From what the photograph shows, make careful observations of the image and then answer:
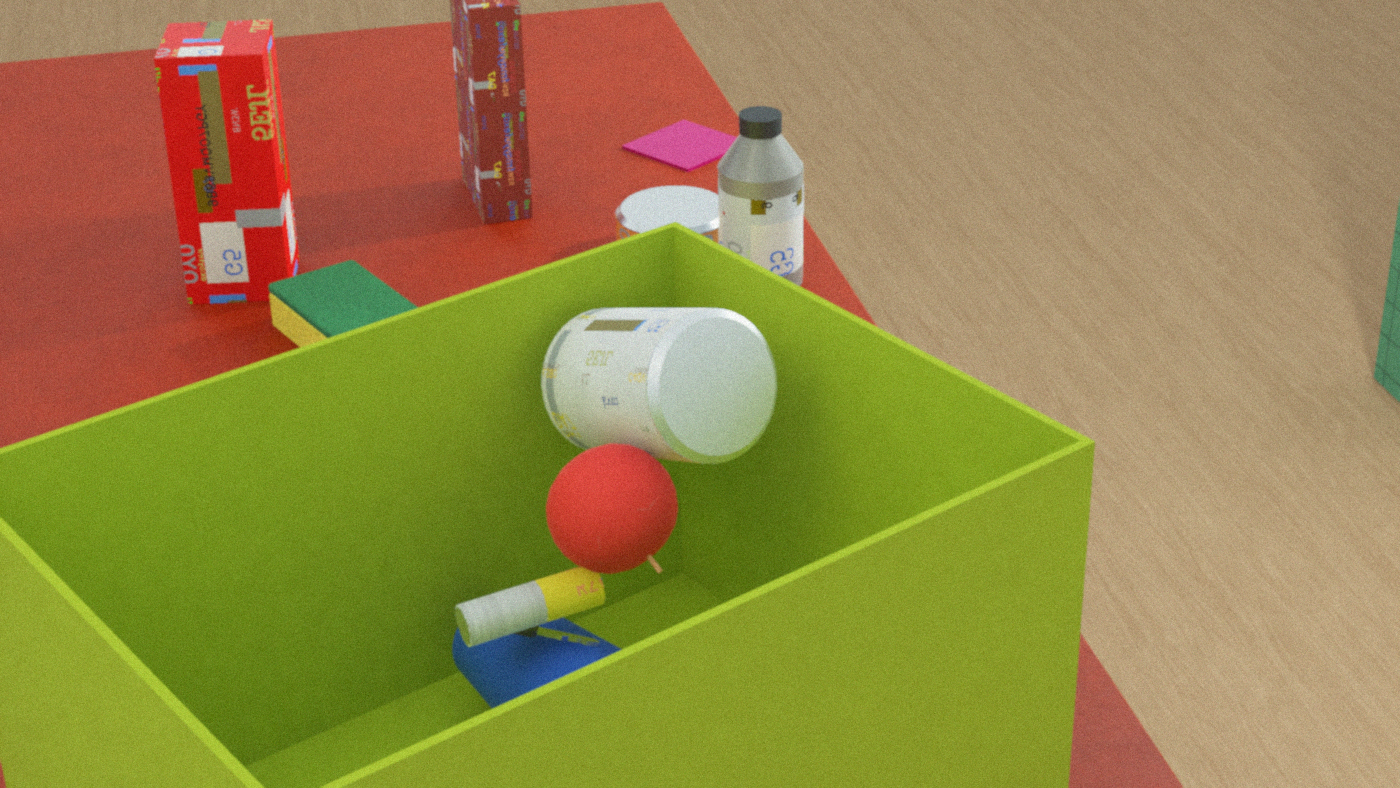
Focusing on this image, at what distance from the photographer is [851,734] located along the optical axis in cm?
95.2

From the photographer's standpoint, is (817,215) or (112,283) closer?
(112,283)

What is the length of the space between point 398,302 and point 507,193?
0.210 meters

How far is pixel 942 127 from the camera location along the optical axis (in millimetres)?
3771

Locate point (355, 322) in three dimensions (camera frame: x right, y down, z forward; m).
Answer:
(-0.230, -0.048, 1.508)

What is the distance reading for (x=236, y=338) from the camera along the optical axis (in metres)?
1.562

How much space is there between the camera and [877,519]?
1.121 meters

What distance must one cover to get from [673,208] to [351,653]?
1.929ft

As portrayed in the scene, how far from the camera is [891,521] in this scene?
111.2 cm

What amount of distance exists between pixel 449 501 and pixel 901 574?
0.311 metres

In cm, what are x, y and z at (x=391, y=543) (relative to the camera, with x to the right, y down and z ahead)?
(-15.6, 7.6, 114.6)

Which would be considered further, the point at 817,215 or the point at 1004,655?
the point at 817,215

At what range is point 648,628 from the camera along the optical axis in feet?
4.074

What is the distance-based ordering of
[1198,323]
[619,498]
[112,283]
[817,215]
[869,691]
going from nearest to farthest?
1. [869,691]
2. [619,498]
3. [112,283]
4. [1198,323]
5. [817,215]

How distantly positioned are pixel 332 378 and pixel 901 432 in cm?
27.4

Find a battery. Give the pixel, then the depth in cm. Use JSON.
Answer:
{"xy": [529, 605], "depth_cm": 108.1}

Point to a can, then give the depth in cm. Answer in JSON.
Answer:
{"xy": [661, 382], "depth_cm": 105.5}

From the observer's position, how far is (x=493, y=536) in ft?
3.897

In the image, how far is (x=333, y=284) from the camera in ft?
5.114
